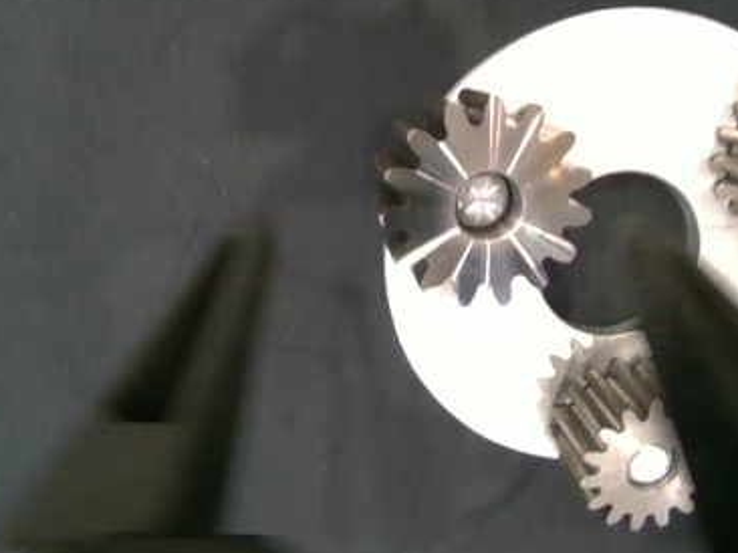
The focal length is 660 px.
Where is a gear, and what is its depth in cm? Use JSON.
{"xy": [482, 214], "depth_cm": 15.8}
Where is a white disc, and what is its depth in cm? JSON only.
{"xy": [630, 71], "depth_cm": 18.0}
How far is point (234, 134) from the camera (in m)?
0.183
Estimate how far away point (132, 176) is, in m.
0.183
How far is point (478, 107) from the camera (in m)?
0.158
